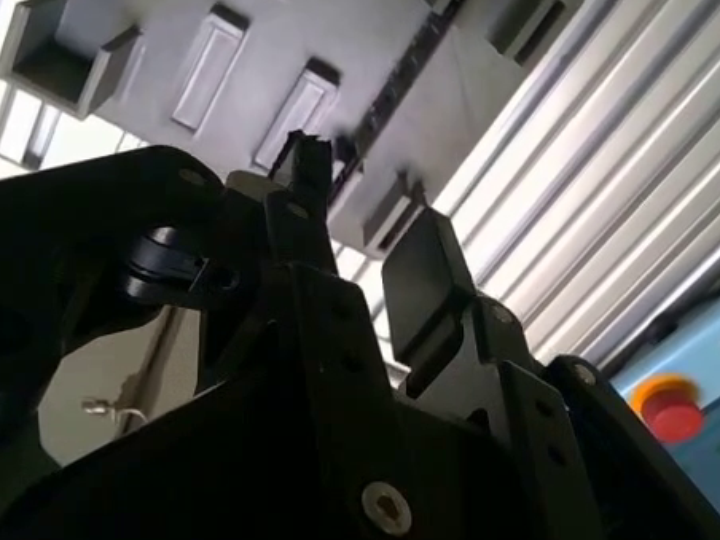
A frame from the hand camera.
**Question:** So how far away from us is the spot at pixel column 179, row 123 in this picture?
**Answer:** 11.3in

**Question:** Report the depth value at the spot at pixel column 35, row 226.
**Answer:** 3.2in

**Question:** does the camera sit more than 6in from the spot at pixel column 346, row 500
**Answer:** No

